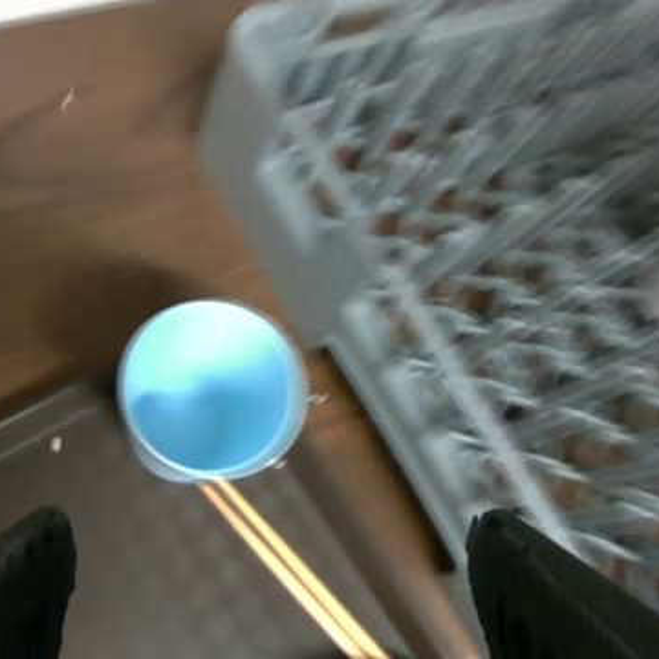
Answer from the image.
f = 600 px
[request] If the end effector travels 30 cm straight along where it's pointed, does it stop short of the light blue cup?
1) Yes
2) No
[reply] 2
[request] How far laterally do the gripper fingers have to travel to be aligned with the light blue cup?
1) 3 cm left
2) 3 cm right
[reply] 1
